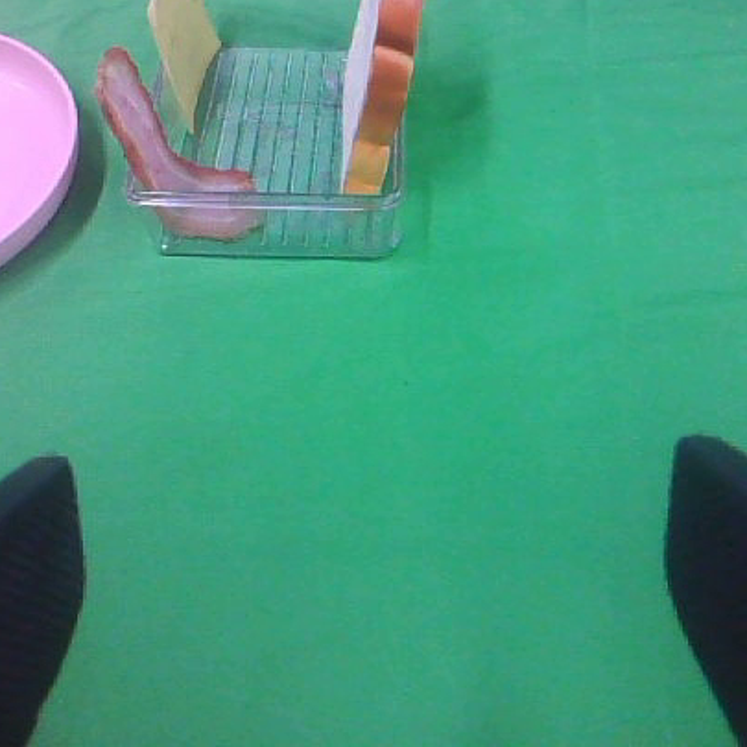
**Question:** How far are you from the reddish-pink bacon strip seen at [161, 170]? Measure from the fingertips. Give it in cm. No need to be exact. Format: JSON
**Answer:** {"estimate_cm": 35}

